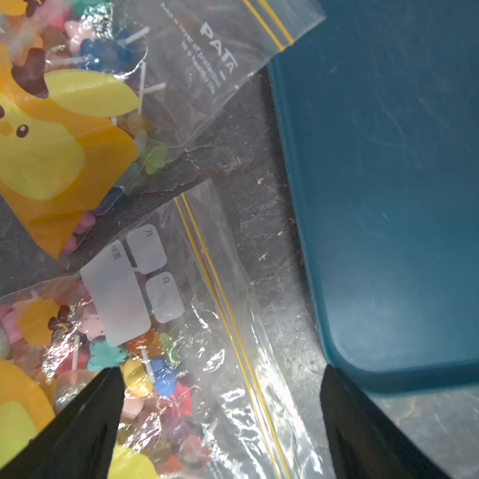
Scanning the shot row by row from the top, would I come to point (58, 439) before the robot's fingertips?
no
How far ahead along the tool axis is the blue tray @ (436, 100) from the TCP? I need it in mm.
120
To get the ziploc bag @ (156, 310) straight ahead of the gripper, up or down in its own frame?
down
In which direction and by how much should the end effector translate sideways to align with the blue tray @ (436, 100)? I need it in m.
right 0.135
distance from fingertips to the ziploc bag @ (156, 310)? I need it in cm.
9.1
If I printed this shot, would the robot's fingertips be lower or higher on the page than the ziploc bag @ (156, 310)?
lower
